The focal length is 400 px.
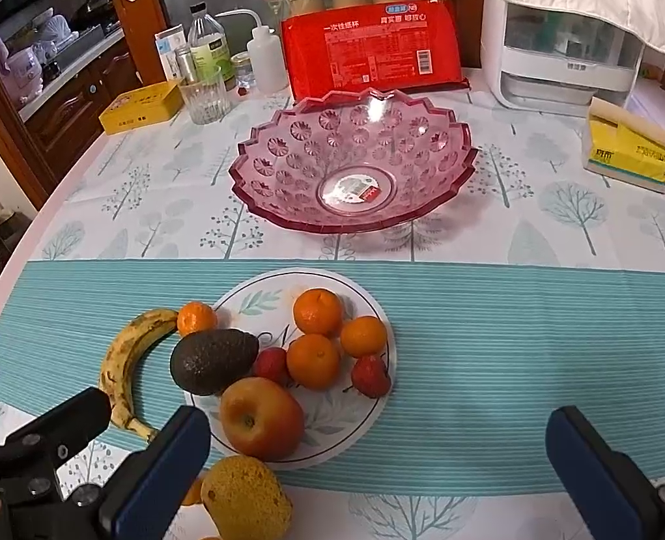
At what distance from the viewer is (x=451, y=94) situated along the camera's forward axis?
0.616 m

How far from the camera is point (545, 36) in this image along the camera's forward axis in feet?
1.491

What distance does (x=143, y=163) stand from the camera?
622 mm

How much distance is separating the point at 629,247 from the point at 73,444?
52.3cm

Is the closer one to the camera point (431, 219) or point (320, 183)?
point (431, 219)

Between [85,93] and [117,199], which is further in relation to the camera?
[85,93]

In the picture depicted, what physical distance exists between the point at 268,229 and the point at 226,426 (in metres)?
0.250

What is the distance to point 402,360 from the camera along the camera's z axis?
34.2 centimetres

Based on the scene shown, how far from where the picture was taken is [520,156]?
0.494 meters

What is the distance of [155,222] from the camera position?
0.514 m

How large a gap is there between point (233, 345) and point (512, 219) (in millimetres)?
331

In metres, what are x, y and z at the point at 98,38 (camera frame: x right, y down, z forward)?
(-1.157, -1.115, 1.432)

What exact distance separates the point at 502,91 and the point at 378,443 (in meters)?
0.550

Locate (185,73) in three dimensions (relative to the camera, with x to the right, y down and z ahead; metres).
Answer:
(-0.320, -0.415, 0.729)

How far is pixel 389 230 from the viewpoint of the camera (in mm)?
439

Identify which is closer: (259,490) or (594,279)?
(259,490)

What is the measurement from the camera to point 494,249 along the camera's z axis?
0.403 meters

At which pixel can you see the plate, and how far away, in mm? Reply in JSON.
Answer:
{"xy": [367, 303], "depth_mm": 384}
